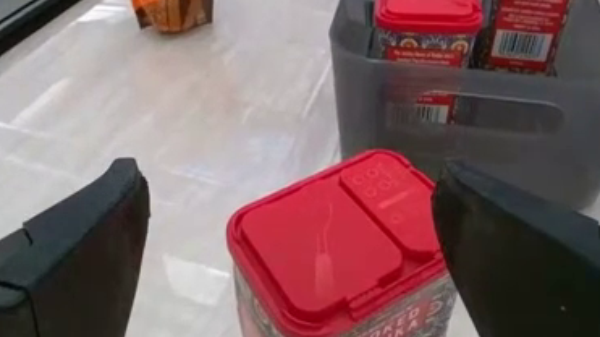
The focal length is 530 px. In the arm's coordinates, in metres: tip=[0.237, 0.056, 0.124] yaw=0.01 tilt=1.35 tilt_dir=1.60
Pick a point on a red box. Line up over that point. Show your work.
Red box: at (346, 261)
Where the gripper would land: (293, 298)
Offset right in the image ≈ 0.015 m
Offset up in the image ≈ 0.009 m
Image right, in the arm's axes = (cos(yaw), sin(yaw)) = (cos(0.01), sin(0.01)) = (1.000, 0.010)
Image up, in the arm's axes = (-sin(yaw), cos(yaw)) = (-0.010, 1.000)
Move = offset right * image right + offset up * image up = 0.015 * (1.000, 0.010) + 0.009 * (-0.010, 1.000) = (0.015, 0.009) m
Target = tip + move = (0.237, 0.056) + (0.015, 0.009) = (0.252, 0.065) m
Length of the move = sqrt(0.015^2 + 0.009^2) = 0.017 m
Lined up before moving (within 0.02 m)? 0.017 < 0.02, so yes
